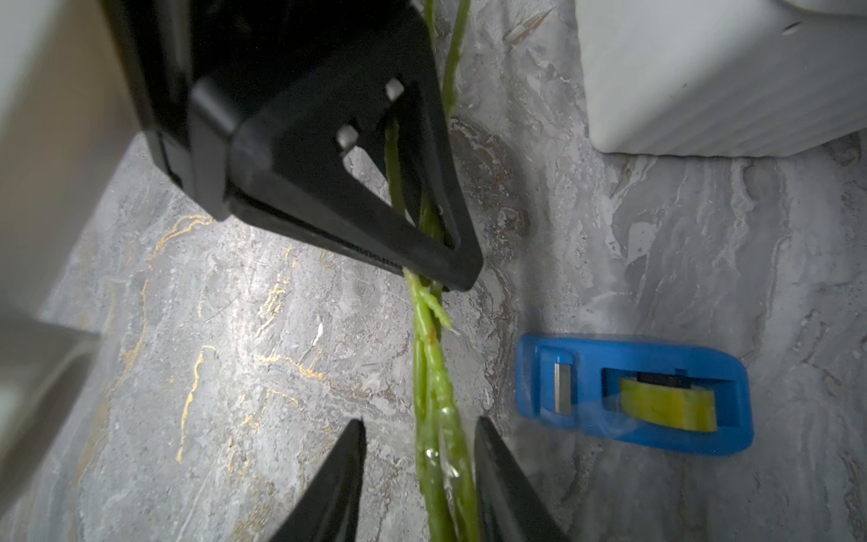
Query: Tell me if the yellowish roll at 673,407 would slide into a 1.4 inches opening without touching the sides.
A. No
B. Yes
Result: B
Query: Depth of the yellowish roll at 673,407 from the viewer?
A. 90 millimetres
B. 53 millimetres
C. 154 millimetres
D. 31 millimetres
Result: C
